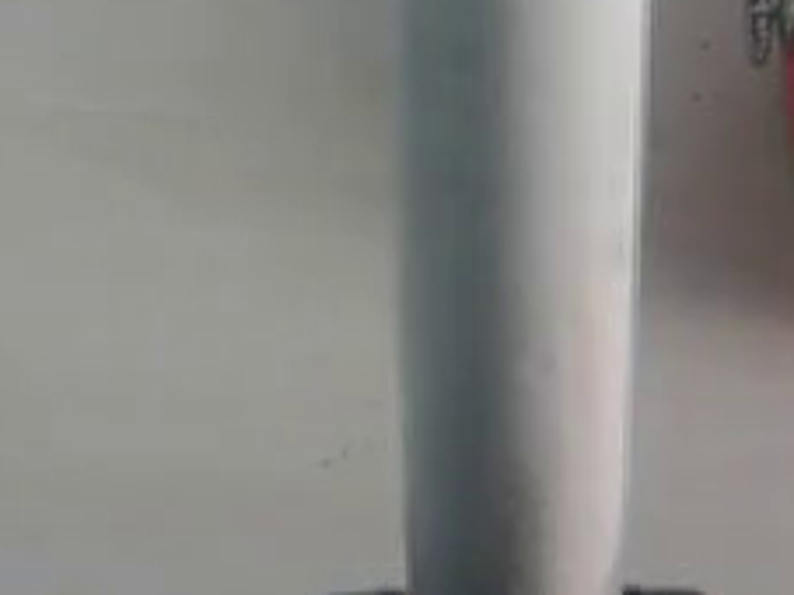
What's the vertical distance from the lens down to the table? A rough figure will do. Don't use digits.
Forty centimetres
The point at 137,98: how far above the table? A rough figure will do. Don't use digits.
Zero centimetres
